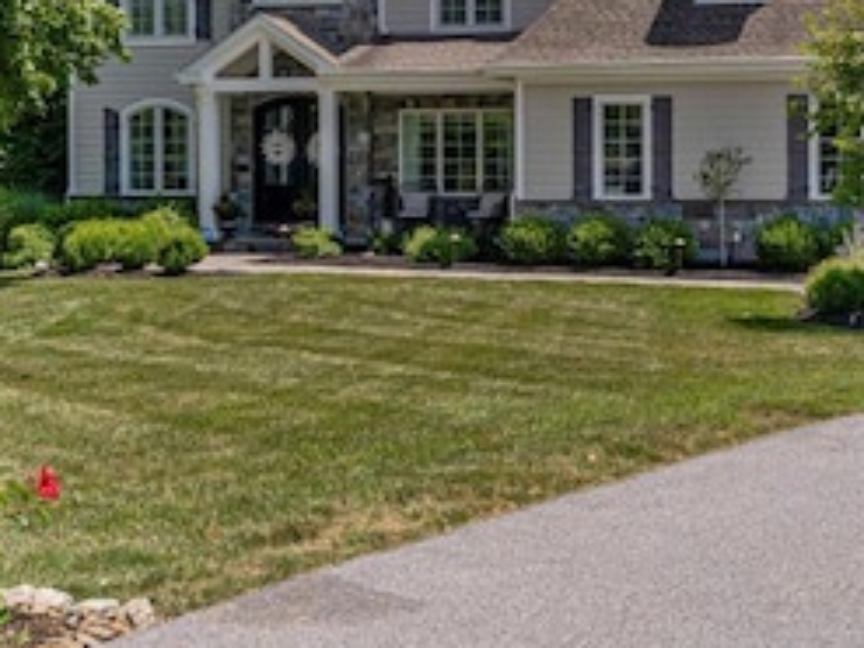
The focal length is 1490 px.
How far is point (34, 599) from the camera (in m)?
5.72
